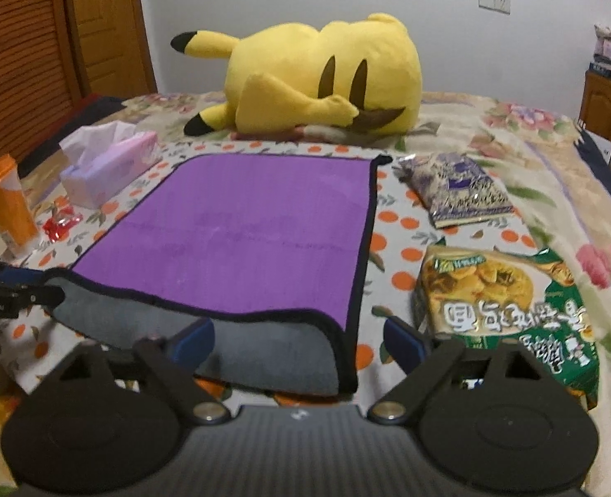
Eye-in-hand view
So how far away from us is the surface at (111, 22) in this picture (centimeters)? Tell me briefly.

The surface at (111, 22) sits about 110.8 cm away.

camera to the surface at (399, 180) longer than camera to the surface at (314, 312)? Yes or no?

yes

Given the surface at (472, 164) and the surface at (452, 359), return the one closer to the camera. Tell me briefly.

Going with the surface at (452, 359).

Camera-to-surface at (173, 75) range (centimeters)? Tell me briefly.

160.9 cm, roughly.

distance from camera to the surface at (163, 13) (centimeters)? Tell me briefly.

Maybe 131.3 cm.

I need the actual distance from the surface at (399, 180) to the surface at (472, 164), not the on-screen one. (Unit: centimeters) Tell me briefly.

I'd say 10.1 cm.

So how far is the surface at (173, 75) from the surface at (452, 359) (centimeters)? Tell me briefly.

211.1 cm or so.

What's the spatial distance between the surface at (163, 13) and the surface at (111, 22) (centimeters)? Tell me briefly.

34.9 cm

